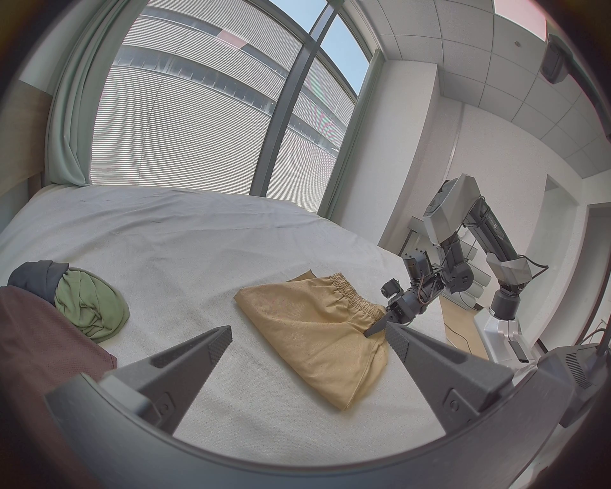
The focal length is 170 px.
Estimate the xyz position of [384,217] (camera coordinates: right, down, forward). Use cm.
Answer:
(96.0, -33.0, 187.2)

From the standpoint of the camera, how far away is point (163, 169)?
0.797 metres

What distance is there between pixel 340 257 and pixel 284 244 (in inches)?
9.10

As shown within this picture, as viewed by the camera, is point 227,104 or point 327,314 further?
point 227,104

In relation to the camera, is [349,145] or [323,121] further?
[349,145]

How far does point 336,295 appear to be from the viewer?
35.5cm

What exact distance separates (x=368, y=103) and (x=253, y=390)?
2.667m

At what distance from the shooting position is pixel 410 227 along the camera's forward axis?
2.066 m

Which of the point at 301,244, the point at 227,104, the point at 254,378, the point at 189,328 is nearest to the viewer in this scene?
the point at 254,378

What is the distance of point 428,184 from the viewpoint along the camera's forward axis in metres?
2.012

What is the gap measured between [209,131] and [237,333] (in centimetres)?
129.9

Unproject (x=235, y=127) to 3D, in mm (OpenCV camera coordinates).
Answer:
(-542, -910, 1054)

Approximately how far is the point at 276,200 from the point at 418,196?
2066 millimetres

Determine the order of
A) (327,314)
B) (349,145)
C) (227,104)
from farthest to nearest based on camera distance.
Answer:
(349,145) > (227,104) > (327,314)

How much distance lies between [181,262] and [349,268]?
512mm

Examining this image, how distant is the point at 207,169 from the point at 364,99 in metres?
2.013

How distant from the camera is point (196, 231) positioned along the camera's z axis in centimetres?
45.2

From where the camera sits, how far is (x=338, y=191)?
205.1cm

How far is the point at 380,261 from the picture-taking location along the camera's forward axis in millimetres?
778

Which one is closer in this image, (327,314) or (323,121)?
(327,314)

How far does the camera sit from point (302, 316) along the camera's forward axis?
0.919 feet

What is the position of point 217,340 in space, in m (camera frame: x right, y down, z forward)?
(-0.046, 0.050, 0.072)

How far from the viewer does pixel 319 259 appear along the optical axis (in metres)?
0.579
